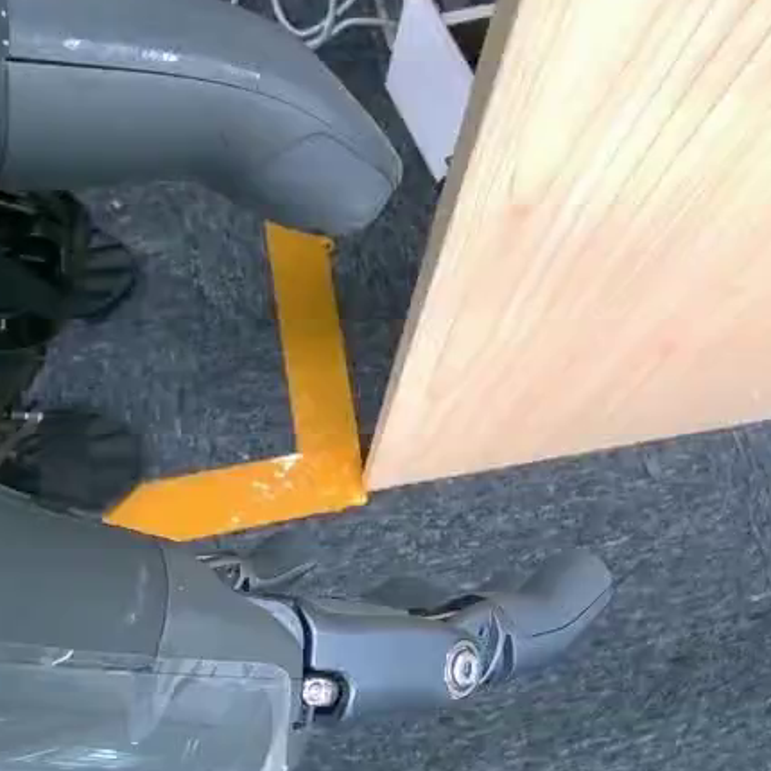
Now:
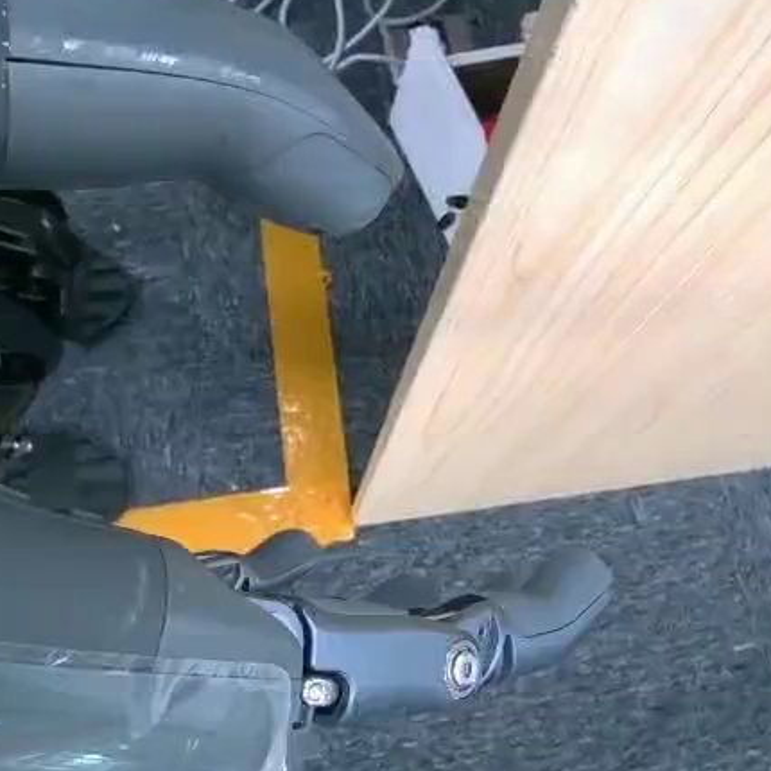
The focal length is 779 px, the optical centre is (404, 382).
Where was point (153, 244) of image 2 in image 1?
[154, 218]
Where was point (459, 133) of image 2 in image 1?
[456, 91]
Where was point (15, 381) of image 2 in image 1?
[21, 345]
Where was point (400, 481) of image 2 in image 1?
[408, 446]
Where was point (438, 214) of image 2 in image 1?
[437, 176]
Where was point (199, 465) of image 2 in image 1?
[210, 436]
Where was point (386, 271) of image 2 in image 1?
[389, 236]
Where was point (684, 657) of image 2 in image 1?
[701, 608]
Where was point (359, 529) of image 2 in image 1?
[371, 494]
